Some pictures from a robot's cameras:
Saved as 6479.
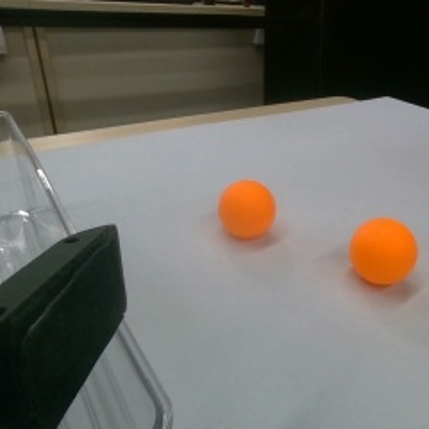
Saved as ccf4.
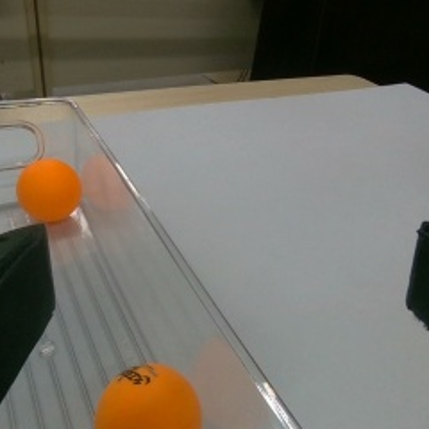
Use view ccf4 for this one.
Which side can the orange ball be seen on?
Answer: left
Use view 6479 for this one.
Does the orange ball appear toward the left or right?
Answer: right
